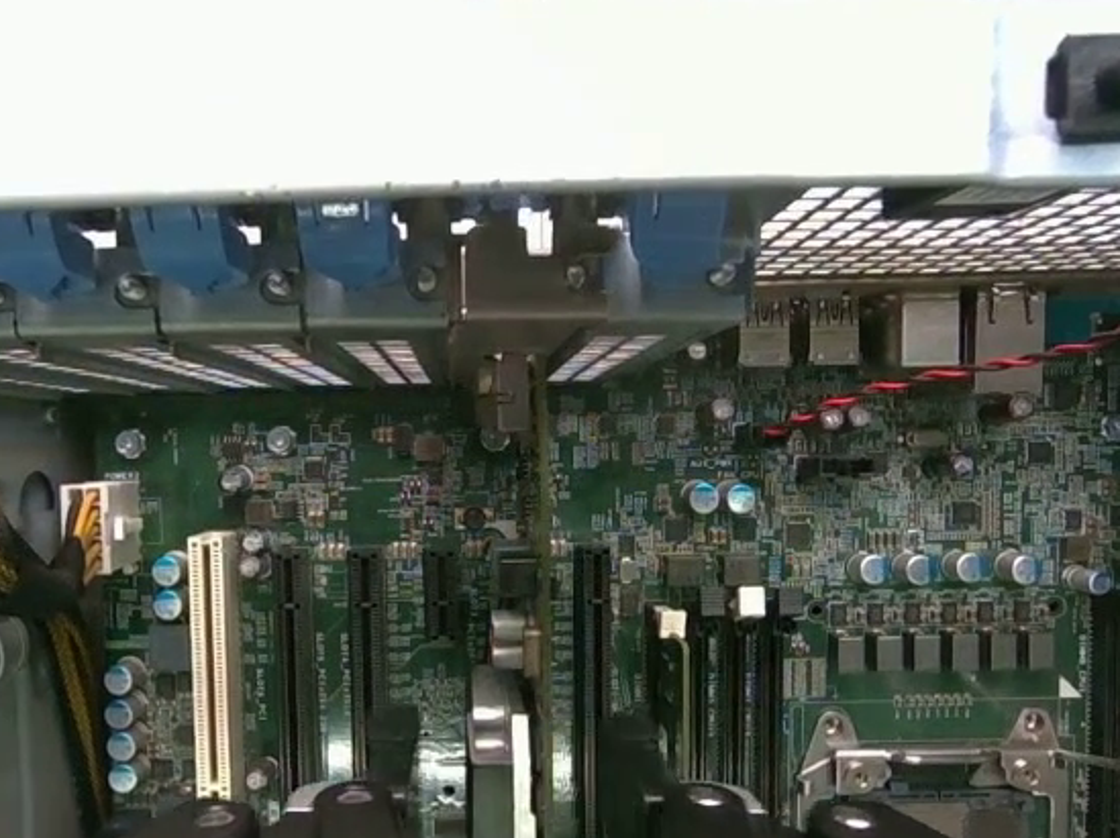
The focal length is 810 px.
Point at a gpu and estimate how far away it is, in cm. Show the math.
Position in the image: (511, 802)
Endpoints: (468, 807), (531, 807)
Span in the image = 531 - 468 = 63 px
Physical span: about 1.2 cm
Depth = focal length * physical span / span in the image = 810 * 1.2 / 63 = 15.4 cm
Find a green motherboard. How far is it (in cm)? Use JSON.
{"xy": [876, 659], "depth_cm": 21.5}
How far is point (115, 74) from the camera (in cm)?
6.8
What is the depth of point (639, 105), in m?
0.07
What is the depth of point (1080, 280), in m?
0.19
